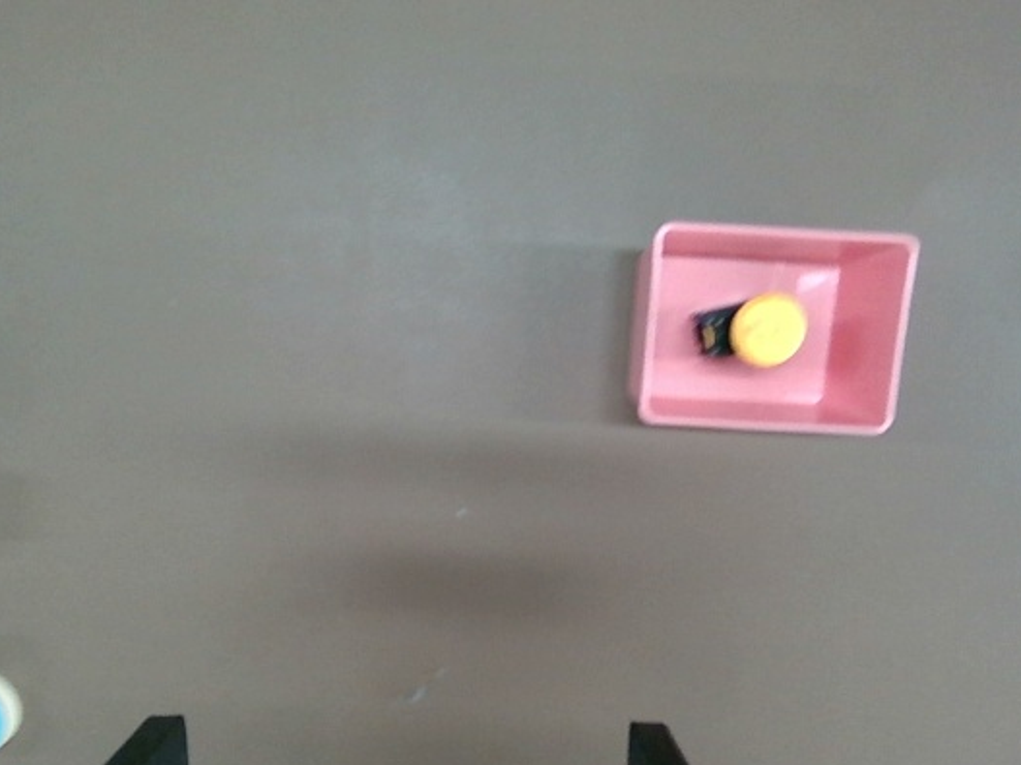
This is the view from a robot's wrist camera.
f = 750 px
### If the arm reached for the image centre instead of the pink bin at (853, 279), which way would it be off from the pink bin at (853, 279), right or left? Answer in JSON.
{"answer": "left"}

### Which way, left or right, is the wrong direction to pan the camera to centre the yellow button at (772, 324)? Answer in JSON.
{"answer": "left"}

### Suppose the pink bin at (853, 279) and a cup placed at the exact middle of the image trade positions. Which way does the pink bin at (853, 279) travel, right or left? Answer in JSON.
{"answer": "left"}

